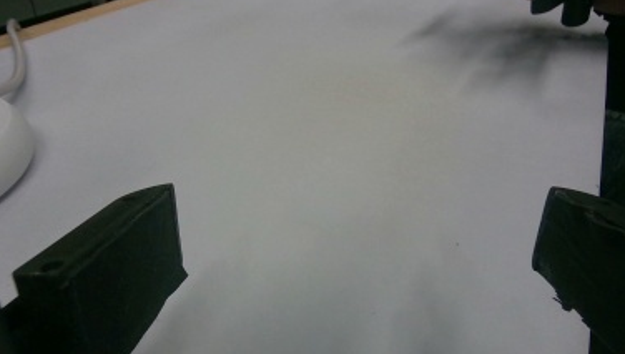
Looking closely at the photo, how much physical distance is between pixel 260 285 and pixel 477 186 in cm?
14.0

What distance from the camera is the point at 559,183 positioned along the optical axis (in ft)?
0.710

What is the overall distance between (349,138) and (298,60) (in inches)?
5.00

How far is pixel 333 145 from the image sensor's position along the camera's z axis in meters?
0.246

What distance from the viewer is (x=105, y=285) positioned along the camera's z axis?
2.62 inches

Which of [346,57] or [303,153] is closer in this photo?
[303,153]

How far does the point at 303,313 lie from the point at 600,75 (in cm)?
33.7

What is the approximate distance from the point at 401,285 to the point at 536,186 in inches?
4.50

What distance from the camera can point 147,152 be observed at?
0.242 m

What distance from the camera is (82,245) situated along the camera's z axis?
6.5 centimetres

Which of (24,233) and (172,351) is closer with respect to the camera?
(172,351)

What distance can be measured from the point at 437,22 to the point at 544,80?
0.486 feet

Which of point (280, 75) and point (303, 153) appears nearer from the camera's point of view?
point (303, 153)

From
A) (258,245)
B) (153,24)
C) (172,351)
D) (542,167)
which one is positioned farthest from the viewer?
(153,24)

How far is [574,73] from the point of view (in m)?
0.315

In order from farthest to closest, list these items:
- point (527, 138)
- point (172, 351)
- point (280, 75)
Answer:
1. point (280, 75)
2. point (527, 138)
3. point (172, 351)

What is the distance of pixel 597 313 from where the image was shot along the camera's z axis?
0.069 meters

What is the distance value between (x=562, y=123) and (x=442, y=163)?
0.361 feet

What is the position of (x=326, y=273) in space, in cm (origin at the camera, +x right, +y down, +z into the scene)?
(0.7, 4.6, 17.3)

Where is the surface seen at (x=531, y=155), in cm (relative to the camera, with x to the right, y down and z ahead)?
(14.6, -1.4, 23.6)

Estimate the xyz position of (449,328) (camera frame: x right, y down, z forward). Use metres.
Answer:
(0.059, 0.065, 0.152)

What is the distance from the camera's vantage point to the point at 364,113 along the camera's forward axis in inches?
10.78

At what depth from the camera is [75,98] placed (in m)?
0.291
